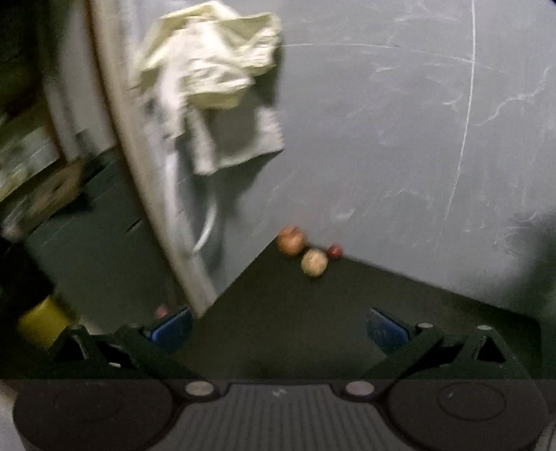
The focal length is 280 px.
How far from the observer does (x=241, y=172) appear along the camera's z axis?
64.8 cm

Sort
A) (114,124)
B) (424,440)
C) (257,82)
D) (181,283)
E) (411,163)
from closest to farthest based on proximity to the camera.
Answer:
(424,440) < (411,163) < (257,82) < (114,124) < (181,283)

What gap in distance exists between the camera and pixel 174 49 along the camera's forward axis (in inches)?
14.12

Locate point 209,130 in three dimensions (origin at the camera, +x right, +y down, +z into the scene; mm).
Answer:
(-131, -184, 495)

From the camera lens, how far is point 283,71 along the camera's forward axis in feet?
1.432

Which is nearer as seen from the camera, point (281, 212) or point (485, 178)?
point (485, 178)

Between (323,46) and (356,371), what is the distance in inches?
21.05

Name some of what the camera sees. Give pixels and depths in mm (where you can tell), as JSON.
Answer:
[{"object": "crumpled pale cloth", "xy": [207, 58], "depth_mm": 357}, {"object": "dark table", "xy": [351, 312], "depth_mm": 488}, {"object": "grey wall", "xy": [387, 135], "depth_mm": 410}, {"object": "yellow container", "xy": [43, 321]}]

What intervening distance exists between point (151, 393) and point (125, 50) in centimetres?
67.1

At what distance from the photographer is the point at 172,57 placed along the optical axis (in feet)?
1.184

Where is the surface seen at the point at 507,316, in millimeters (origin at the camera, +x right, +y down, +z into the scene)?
(484, 181, 402)

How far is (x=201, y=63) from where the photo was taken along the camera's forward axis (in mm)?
348

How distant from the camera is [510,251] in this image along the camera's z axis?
1.204 feet

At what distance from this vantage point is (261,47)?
38.1 cm

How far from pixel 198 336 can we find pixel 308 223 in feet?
1.128

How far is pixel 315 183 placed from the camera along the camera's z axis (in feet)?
1.808

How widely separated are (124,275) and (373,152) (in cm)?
105.0

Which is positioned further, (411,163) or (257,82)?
(257,82)
